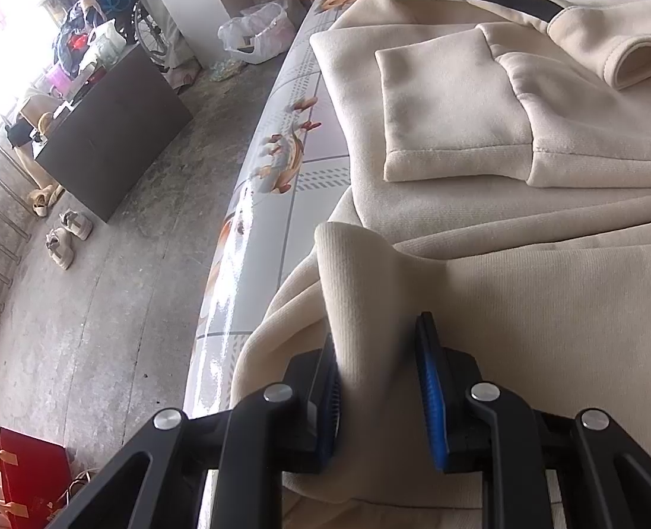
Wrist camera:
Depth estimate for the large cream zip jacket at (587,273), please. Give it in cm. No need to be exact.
10 cm.
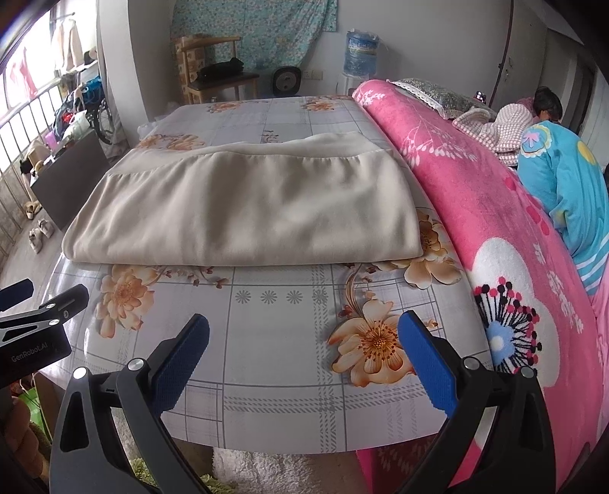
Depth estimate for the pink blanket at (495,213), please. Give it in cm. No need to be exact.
25 cm.
